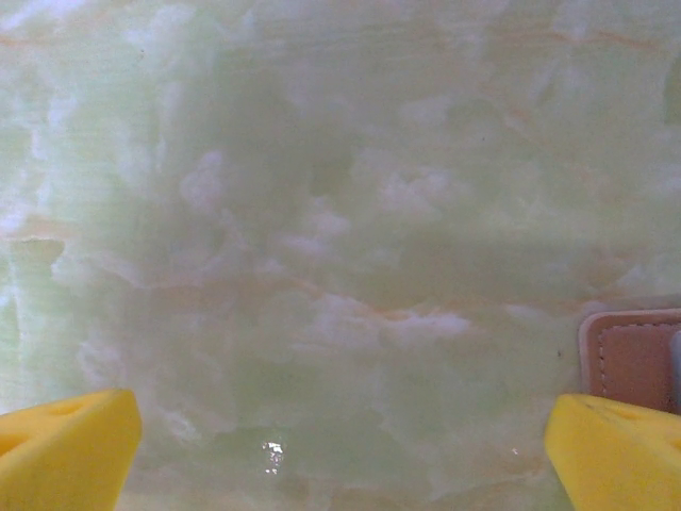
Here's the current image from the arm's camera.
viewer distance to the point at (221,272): 10.2 cm.
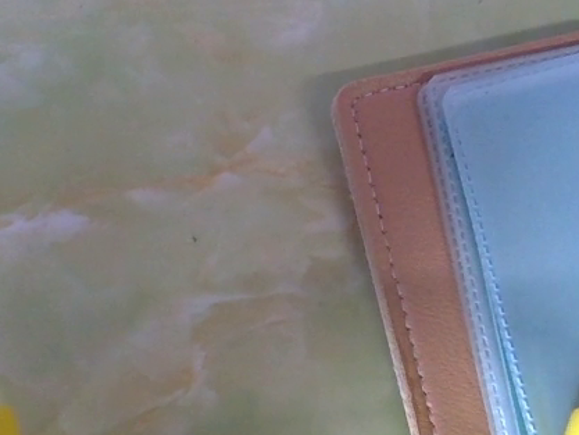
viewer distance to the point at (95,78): 10.5 cm.
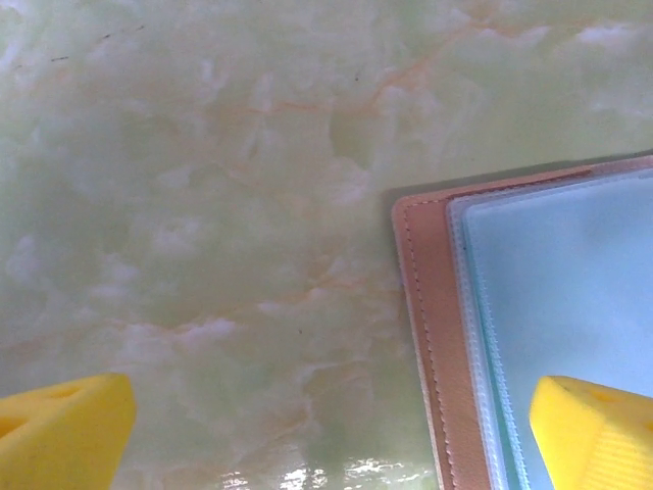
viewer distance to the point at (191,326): 12.4 cm.
